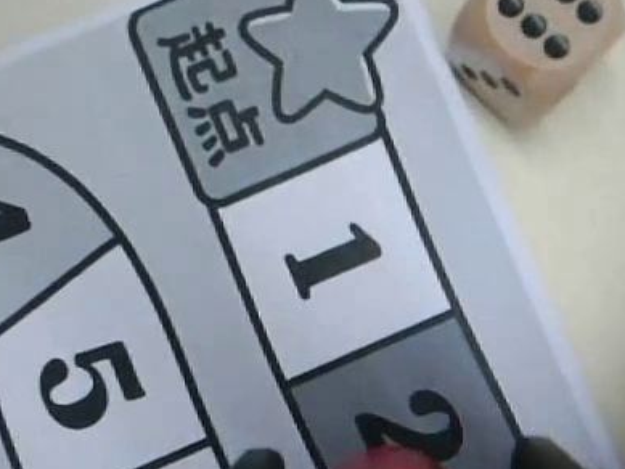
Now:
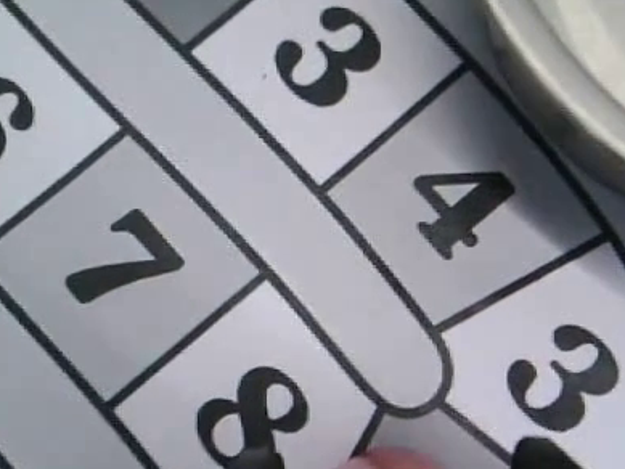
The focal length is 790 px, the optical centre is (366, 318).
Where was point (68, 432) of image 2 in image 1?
out of view
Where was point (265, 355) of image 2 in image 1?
out of view
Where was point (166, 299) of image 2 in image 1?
out of view
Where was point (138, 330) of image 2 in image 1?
out of view
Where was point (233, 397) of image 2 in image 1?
out of view
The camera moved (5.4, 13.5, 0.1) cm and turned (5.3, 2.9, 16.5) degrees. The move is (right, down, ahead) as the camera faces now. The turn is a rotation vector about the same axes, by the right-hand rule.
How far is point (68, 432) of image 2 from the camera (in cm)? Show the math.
Match in image 1: out of view, so can't triangulate
Depth by eye ≈ 17.3 cm
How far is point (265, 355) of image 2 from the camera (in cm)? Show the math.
Match in image 1: out of view, so can't triangulate
Depth by eye ≈ 17.5 cm
